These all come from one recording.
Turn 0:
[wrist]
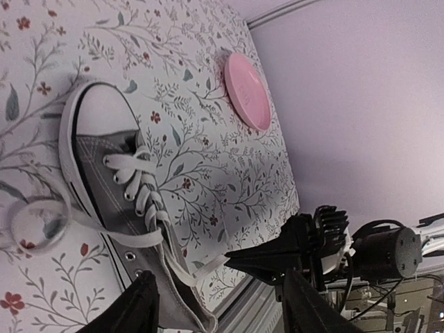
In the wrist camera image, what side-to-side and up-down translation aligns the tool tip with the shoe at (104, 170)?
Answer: 9.0 cm left, 0.9 cm up
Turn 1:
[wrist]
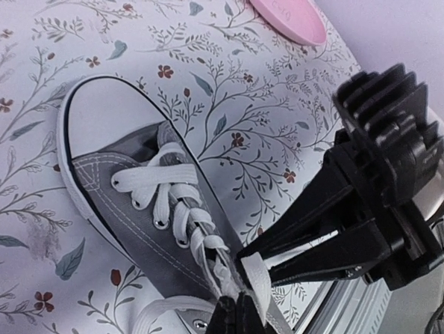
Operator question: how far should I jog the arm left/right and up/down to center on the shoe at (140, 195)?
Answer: 4.9 cm left, 2.5 cm up
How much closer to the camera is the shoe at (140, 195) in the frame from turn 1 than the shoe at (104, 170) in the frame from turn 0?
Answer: 4.4 cm
